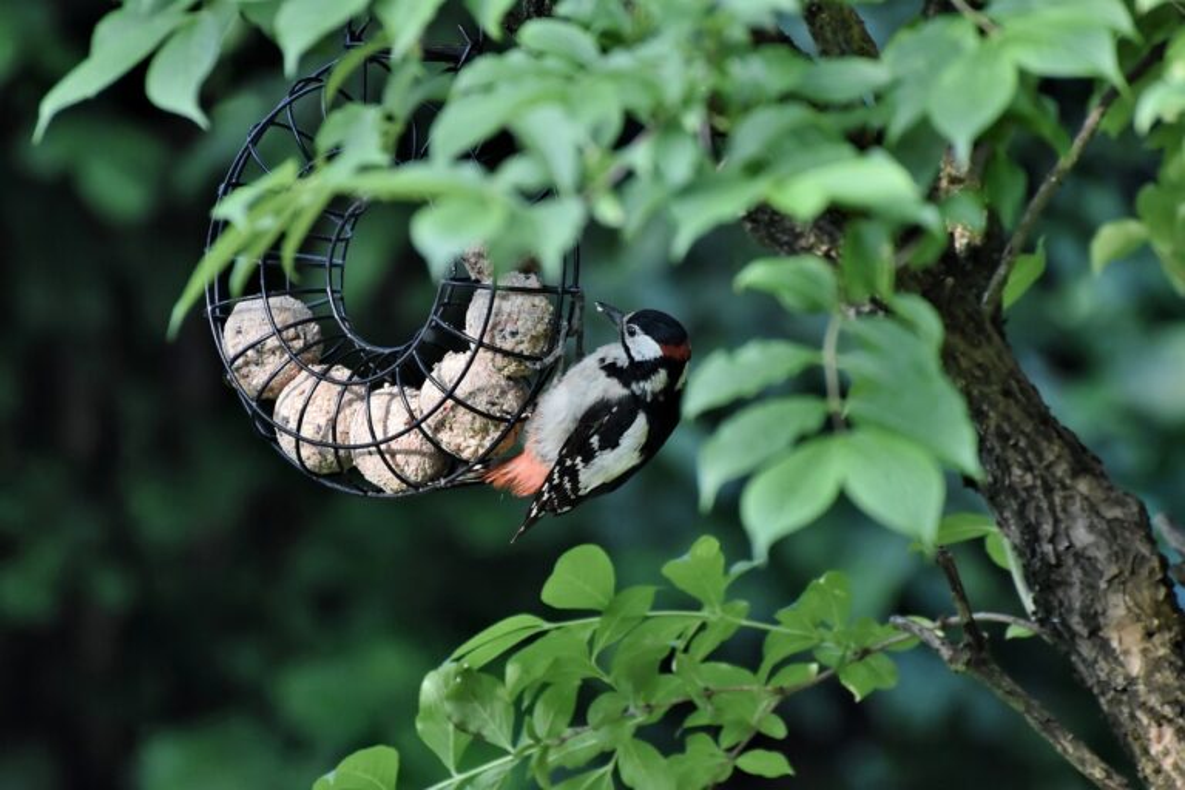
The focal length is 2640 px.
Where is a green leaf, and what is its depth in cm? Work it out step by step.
Position in the image: (909, 388)
Edge pixels: (861, 318), (971, 476)
Span in the image = √((971 − 861)² + (476 − 318)²) = 193 px
Physical span ≈ 8.9 cm
Distance = focal length × physical span / span in the image = 2640 × 8.9 / 193 = 121.7 cm
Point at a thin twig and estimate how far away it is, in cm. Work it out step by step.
Position in the image: (1054, 182)
Edge pixels: (983, 309), (1159, 43)
Span in the image = √((1159 − 983)² + (309 − 43)²) = 319 px
Physical span ≈ 18.1 cm
Distance = focal length × physical span / span in the image = 2640 × 18.1 / 319 = 149.8 cm
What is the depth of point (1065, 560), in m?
1.585
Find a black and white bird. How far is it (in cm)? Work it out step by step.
Position in the image: (602, 417)
Edge pixels: (516, 537), (679, 324)
Span in the image = √((679 − 516)² + (537 − 324)²) = 268 px
Physical span ≈ 20.0 cm
Distance = focal length × physical span / span in the image = 2640 × 20.0 / 268 = 197.0 cm
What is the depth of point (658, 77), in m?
1.247
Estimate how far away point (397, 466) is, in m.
1.837
